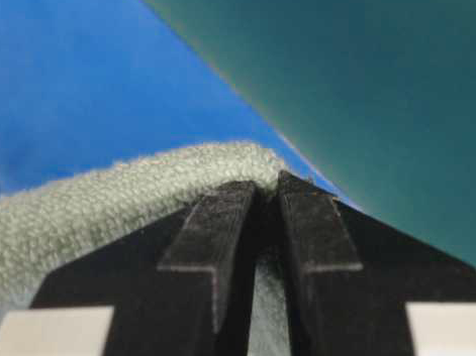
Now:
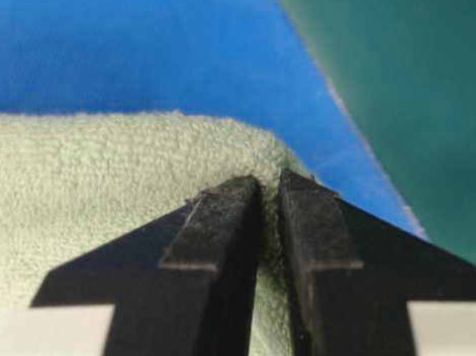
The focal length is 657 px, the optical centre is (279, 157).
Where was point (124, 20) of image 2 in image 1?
[110, 117]
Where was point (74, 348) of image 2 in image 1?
on the gripper
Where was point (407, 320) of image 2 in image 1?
on the gripper
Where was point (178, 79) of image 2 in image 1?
[149, 142]
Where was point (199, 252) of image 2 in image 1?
on the gripper
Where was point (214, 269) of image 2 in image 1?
on the gripper
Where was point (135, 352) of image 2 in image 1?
on the gripper
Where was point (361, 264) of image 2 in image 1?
on the gripper
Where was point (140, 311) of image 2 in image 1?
on the gripper
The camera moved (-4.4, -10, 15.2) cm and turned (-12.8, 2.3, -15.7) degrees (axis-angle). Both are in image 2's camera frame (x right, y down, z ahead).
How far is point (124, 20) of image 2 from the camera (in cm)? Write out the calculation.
In image 1: (110, 117)
Lens distortion: small
With the camera's turn undone = (110, 117) rotated by (12.8, -2.3, 15.7) degrees = (112, -86)
Parallax in y = -86 − 20 = -106 px
Pixels from centre = -86 − 157 = -243 px
Depth = (focal length × move down − pixels from centre × move ahead) / parallax = (657 × (-10) − (-243) × 15.2) / (-106) = (-6570 − (-3693.6)) / (-106) = -2876.4 / (-106) = 27.1 cm
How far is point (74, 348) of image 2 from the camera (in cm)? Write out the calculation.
In image 1: it moves with the camera, so can't triangulate
Depth ≈ 7.6 cm
